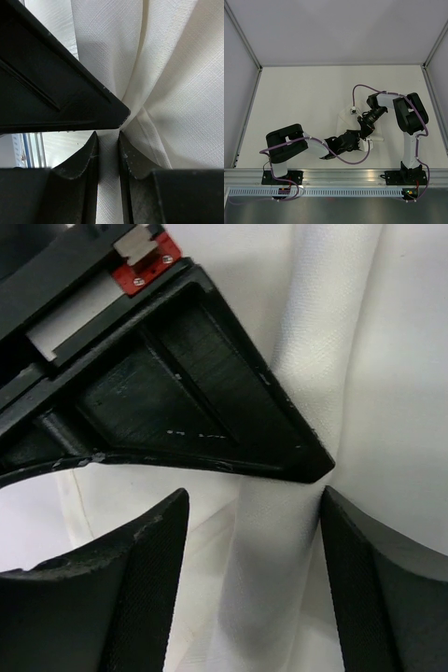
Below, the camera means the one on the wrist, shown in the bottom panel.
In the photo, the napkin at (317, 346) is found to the right of the gripper.
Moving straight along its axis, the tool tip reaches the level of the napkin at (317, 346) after 3.7 cm.
